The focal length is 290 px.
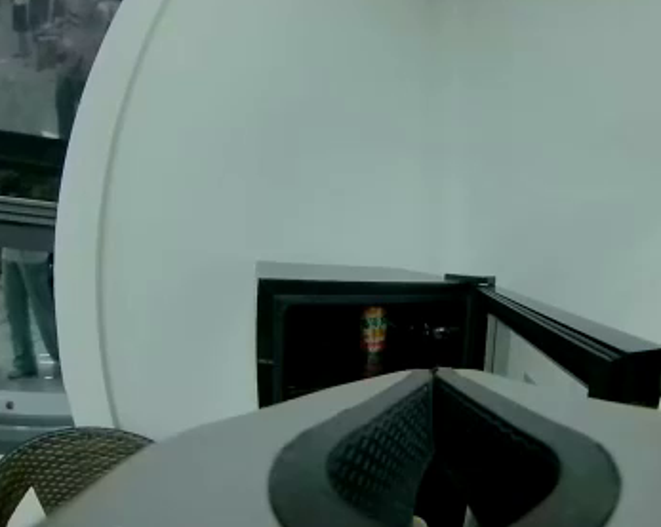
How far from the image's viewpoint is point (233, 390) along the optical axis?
0.74m

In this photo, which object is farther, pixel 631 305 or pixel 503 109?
pixel 503 109

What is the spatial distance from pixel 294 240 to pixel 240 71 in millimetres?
464

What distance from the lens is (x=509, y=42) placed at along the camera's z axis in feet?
2.24

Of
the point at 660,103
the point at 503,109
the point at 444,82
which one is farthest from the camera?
the point at 444,82

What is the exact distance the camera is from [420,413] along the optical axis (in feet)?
0.31

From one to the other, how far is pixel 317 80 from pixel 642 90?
92.7 centimetres

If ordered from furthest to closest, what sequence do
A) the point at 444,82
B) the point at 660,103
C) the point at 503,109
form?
the point at 444,82
the point at 503,109
the point at 660,103

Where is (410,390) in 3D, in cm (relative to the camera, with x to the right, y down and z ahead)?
(2.5, 4.5, 9.5)

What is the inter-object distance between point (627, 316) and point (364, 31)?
3.898 ft

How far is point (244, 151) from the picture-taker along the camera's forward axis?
2.297ft

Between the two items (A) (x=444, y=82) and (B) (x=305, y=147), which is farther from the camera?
(A) (x=444, y=82)

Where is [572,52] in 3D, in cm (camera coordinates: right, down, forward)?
(68.5, -63.6, 50.4)

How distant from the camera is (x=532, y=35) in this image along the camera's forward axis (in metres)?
0.61

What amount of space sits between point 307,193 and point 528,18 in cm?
98.2

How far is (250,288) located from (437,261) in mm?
593

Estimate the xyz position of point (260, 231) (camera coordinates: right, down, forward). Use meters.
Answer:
(-0.178, -0.078, 0.744)

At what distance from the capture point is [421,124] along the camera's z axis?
94.9cm

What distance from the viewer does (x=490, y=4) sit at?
28.66 inches

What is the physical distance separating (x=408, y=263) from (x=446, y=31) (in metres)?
0.96

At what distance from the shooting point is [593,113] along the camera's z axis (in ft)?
1.59

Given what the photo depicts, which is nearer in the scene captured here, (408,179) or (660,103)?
(660,103)

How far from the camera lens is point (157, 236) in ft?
2.10
